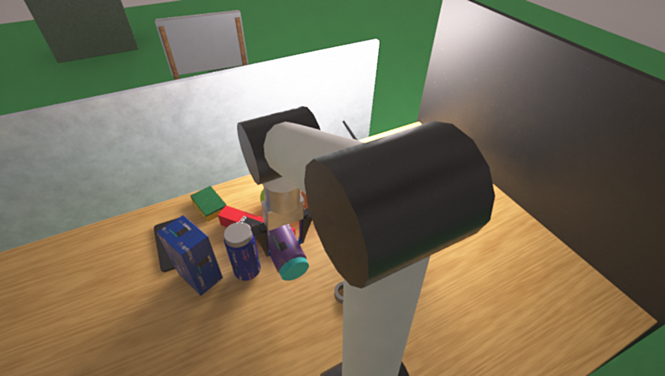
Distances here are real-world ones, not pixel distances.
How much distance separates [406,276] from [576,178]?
78.8 cm

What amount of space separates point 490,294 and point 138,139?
3.874ft

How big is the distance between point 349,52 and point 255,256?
0.938 metres

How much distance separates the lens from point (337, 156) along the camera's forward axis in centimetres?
24.4

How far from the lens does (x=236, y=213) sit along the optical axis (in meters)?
0.947

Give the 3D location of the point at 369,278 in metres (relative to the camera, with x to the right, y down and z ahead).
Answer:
(0.024, 0.058, 0.231)

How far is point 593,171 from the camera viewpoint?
0.821 meters

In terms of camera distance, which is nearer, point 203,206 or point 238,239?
point 238,239

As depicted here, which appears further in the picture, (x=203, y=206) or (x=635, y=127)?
(x=203, y=206)

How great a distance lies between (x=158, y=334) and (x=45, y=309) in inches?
10.64

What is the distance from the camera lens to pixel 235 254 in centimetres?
77.3

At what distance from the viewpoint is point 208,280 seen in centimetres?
81.4

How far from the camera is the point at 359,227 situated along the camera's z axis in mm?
214

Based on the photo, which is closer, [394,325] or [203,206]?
[394,325]

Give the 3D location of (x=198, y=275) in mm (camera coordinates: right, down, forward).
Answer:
(-290, 190, 780)

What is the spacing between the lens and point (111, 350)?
0.733 meters

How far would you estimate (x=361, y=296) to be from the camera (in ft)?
1.022

